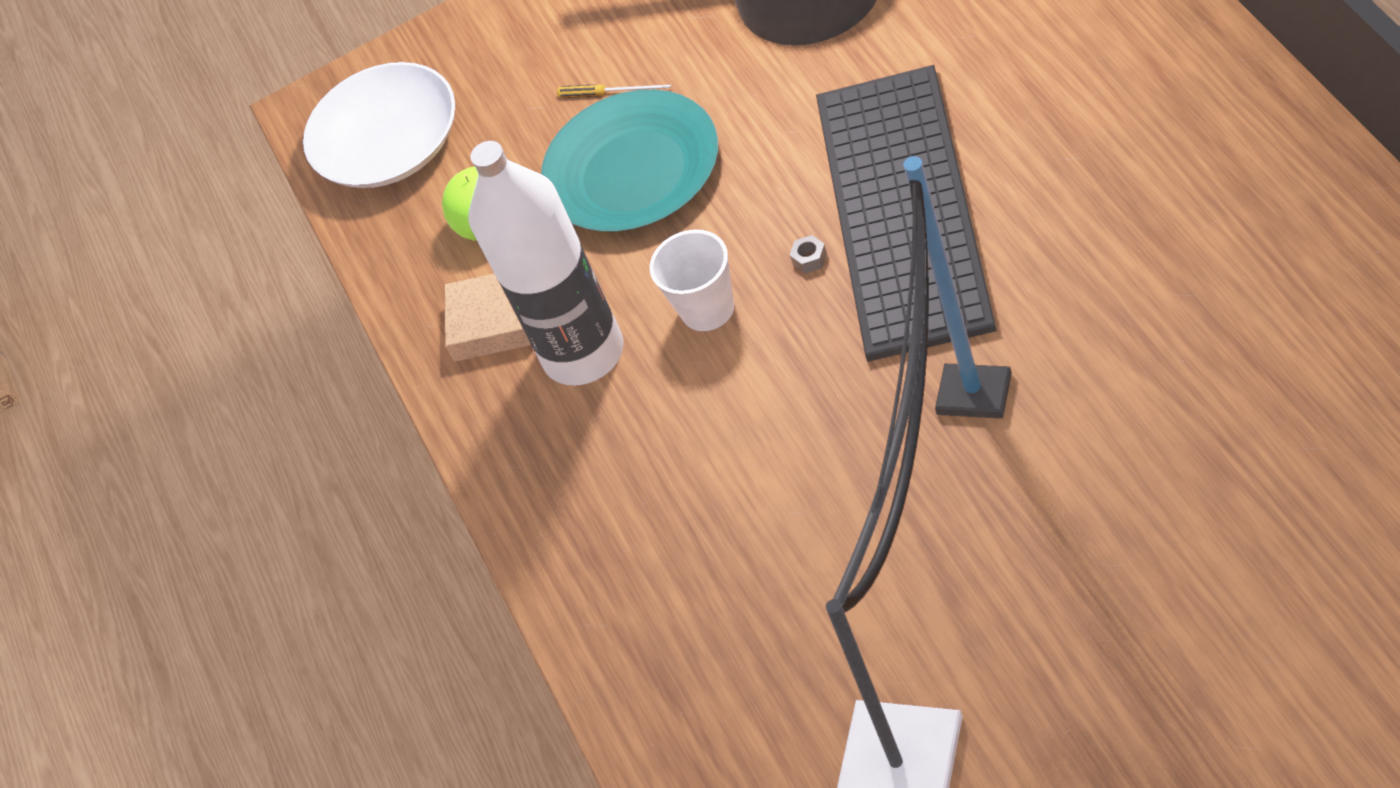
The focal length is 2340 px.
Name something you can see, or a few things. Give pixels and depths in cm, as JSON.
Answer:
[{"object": "screwdriver", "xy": [596, 90], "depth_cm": 258.4}, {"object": "plate", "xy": [631, 159], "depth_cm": 252.1}]

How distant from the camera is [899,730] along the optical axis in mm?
2037

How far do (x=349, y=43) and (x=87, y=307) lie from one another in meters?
0.594

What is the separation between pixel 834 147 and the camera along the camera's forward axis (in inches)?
96.27

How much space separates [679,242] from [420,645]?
88.9cm

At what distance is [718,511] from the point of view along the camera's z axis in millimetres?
2235

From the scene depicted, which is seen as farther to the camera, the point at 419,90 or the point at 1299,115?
the point at 419,90

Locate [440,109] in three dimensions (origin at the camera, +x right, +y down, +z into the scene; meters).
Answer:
(-0.291, -0.319, 2.620)

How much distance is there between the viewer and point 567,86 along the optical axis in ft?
8.520

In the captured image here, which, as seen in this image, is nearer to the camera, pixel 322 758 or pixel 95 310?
pixel 322 758

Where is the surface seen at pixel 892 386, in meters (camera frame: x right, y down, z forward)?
(0.187, -0.007, 2.269)

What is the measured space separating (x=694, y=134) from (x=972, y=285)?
0.387 metres

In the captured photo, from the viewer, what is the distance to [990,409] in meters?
2.207

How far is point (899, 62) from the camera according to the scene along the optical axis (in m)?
2.511

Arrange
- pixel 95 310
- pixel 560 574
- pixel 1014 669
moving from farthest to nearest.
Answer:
pixel 95 310 > pixel 560 574 > pixel 1014 669

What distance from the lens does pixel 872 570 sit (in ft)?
6.249

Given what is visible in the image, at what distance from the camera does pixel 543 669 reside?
2.182 m

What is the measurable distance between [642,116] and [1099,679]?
85.6 cm
